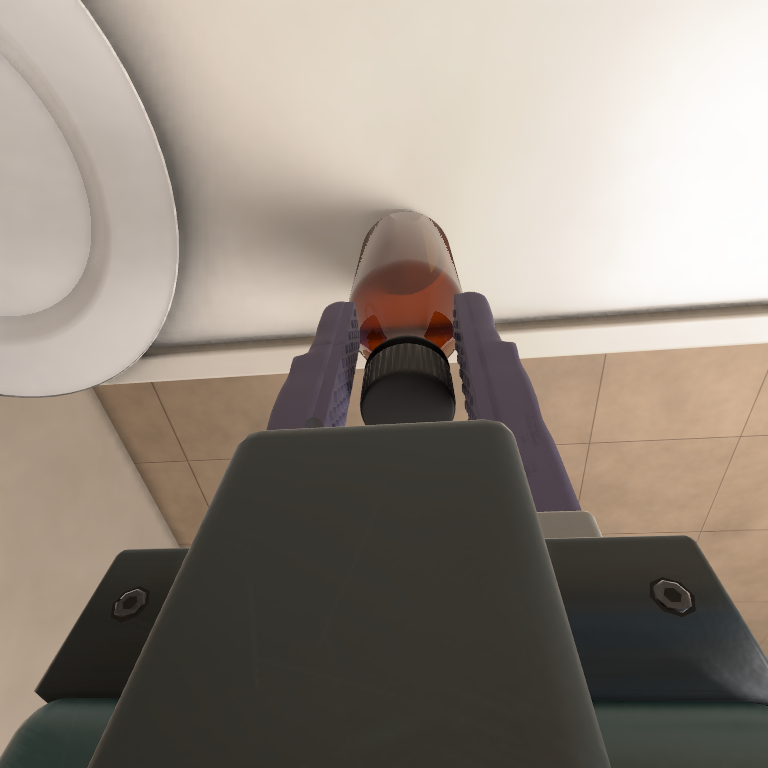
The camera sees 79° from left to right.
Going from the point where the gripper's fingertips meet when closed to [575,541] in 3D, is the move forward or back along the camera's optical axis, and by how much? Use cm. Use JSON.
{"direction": "back", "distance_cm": 10.5}

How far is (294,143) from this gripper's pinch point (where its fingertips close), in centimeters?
12.1

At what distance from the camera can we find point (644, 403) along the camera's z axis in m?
1.374

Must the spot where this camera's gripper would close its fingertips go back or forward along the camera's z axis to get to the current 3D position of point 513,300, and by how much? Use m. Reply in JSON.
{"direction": "forward", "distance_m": 0.096}

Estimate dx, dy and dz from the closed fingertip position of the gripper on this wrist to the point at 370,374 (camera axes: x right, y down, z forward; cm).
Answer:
(-1.2, 2.1, -3.3)

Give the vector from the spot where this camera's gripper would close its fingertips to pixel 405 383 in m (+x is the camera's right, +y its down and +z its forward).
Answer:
(-0.002, 0.024, -0.039)

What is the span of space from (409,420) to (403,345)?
22 mm

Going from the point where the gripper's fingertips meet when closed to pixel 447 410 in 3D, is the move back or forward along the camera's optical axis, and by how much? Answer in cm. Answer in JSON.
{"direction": "back", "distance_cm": 3.4}

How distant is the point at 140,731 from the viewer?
0.093 feet

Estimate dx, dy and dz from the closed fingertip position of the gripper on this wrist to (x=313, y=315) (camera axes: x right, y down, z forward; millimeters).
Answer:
(-50, -17, 108)

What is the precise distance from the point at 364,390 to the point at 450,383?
0.025m

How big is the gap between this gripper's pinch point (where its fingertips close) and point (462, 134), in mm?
111

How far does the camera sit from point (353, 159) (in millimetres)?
226

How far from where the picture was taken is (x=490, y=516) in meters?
0.039

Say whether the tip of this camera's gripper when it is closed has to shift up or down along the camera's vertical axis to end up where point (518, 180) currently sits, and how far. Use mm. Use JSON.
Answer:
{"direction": "up", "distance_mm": 77}

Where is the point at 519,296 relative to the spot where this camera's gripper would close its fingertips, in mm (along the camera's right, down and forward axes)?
(69, -26, 94)

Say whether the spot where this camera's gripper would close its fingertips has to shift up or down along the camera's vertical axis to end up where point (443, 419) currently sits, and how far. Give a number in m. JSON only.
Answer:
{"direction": "down", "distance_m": 0.034}

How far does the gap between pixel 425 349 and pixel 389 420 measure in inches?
0.94

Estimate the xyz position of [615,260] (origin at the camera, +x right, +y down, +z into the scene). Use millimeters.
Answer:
(124, -66, 247)

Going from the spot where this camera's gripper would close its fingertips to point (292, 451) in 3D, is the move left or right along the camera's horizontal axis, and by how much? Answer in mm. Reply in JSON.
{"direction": "left", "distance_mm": 17}
